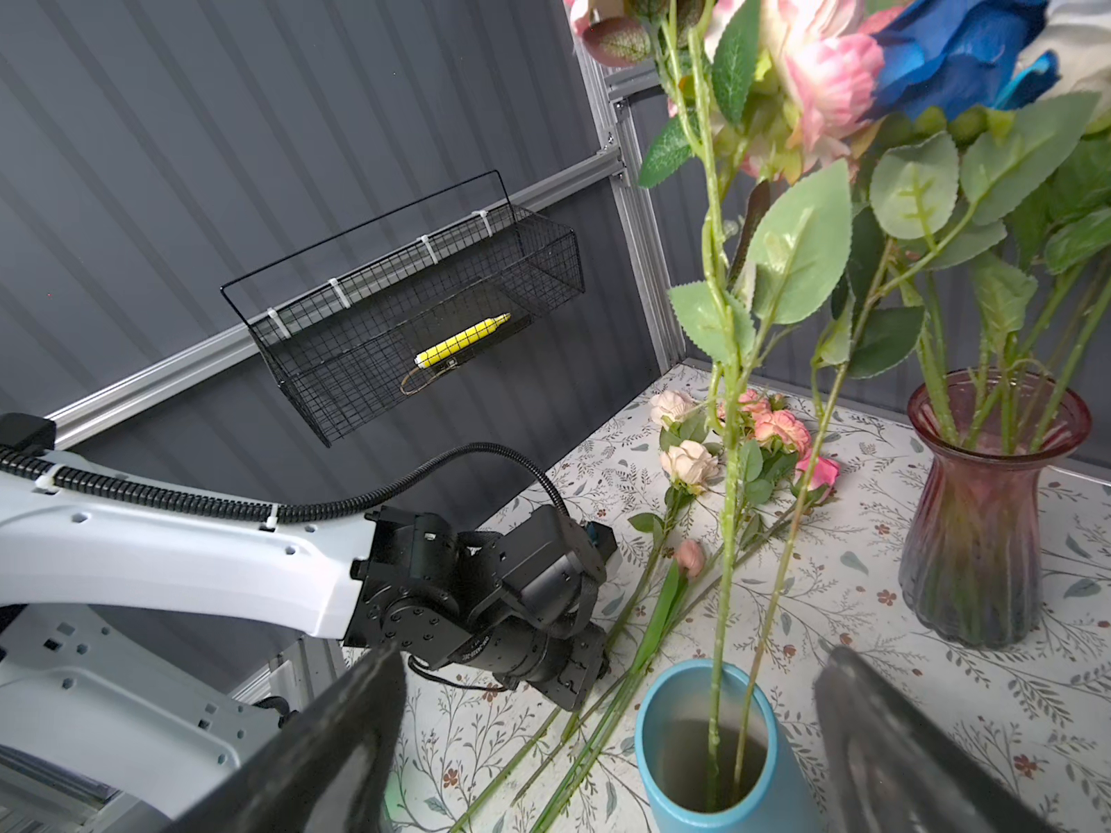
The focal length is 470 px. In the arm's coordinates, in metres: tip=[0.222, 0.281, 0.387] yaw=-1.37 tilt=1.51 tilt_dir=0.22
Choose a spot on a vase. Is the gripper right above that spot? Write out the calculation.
Vase: at (971, 545)
Spot straight below the gripper: below the image
Gap right in the image ≈ 0.206 m
Gap up in the image ≈ 0.200 m
Image right, in the arm's axes = (cos(yaw), sin(yaw)) = (cos(-1.37), sin(-1.37)) = (0.199, -0.980)
Image up, in the arm's axes = (-sin(yaw), cos(yaw)) = (0.980, 0.199)
Move = gap right × image right + gap up × image up = 0.206 × (0.199, -0.980) + 0.200 × (0.980, 0.199) = (0.237, -0.162) m
Target = tip + move = (0.222, 0.281) + (0.237, -0.162) = (0.459, 0.119) m
Length of the move = √(0.237² + (-0.162)²) = 0.287 m
Lined up (within 0.02 m)? 0.287 ≥ 0.02, so no
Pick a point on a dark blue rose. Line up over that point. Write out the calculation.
Dark blue rose: at (953, 44)
Spot straight below the gripper: below the image
Gap right in the image ≈ 0.143 m
Gap up in the image ≈ 0.144 m
Image right, in the arm's axes = (cos(yaw), sin(yaw)) = (cos(-1.37), sin(-1.37)) = (0.199, -0.980)
Image up, in the arm's axes = (-sin(yaw), cos(yaw)) = (0.980, 0.199)
Move = gap right × image right + gap up × image up = 0.143 × (0.199, -0.980) + 0.144 × (0.980, 0.199) = (0.170, -0.111) m
Target = tip + move = (0.222, 0.281) + (0.170, -0.111) = (0.392, 0.170) m
Length of the move = √(0.170² + (-0.111)²) = 0.203 m
Lined up to begin with (within 0.02 m)? 0.203 ≥ 0.02, so no
